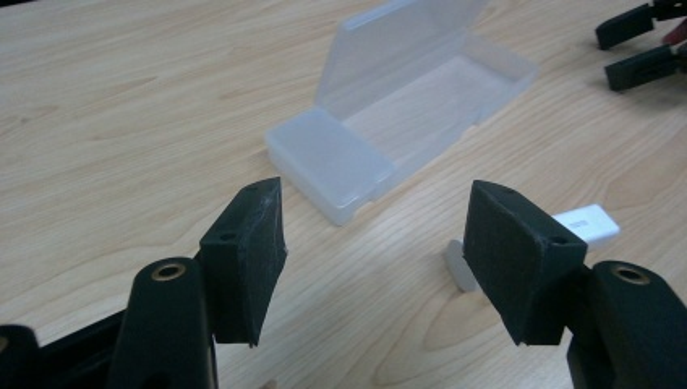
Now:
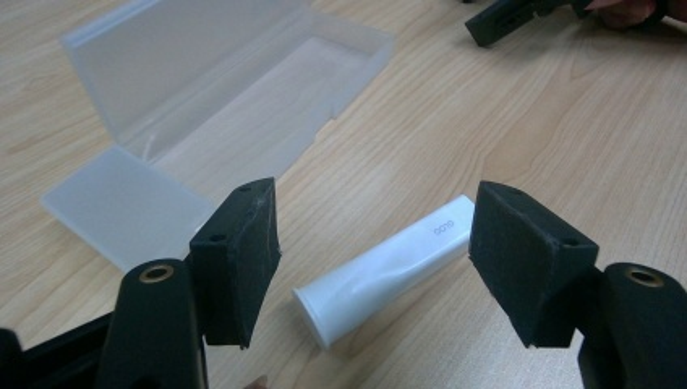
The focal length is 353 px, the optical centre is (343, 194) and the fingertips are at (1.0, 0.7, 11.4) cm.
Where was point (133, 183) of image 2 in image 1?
[333, 136]
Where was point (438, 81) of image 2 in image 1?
[570, 112]
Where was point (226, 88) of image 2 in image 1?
[390, 82]
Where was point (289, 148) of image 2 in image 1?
[442, 139]
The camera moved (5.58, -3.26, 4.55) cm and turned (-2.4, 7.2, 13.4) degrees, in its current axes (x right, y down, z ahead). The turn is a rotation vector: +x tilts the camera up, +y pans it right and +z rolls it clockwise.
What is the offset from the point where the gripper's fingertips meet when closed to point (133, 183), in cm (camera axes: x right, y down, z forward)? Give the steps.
Match in image 1: (333, 136)
Lens distortion: small
With the camera's turn undone = (333, 136) rotated by (2.4, -7.2, -13.4) degrees = (273, 129)
Disparity in x = 273 - 133 = 140 px
Pixels from centre = 273 - 343 = -70 px
Depth = (focal length × move right - pixels from centre × move ahead) / disparity = (353 × 5.58 - (-70) × 4.55) / 140 = (1969.74 - (-318.5)) / 140 = 2288.24 / 140 = 16.3 cm
Right of the camera = (x - centre x) × depth / focal length = (133 - 343) × 16.3 / 353 = -9.7 cm
Down from the camera = (y - centre y) × depth / focal length = (183 - 194) × 16.3 / 353 = -0.5 cm
From the fingertips = (right, down, depth) - fingertips = (-9.7, -0.5, 16.3) - (1.0, 0.7, 11.4) = (-10.7, -1.2, 4.9) cm
Would the fingertips close on that exact spot? no
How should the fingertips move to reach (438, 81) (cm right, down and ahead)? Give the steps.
Match in image 1: (570, 112)
Lens distortion: small
With the camera's turn undone = (570, 112) rotated by (2.4, -7.2, -13.4) degrees = (490, 59)
Disparity in x = 490 - 438 = 52 px
Pixels from centre = 490 - 343 = 147 px
Depth = (focal length × move right - pixels from centre × move ahead) / disparity = (353 × 5.58 - 147 × 4.55) / 52 = (1969.74 - 668.85) / 52 = 1300.89 / 52 = 25.0 cm
Right of the camera = (x - centre x) × depth / focal length = (438 - 343) × 25.0 / 353 = 6.7 cm
Down from the camera = (y - centre y) × depth / focal length = (81 - 194) × 25.0 / 353 = -8.0 cm
From the fingertips = (right, down, depth) - fingertips = (6.7, -8.0, 25.0) - (1.0, 0.7, 11.4) = (5.7, -8.7, 13.6) cm
Would the fingertips close on that exact spot? no
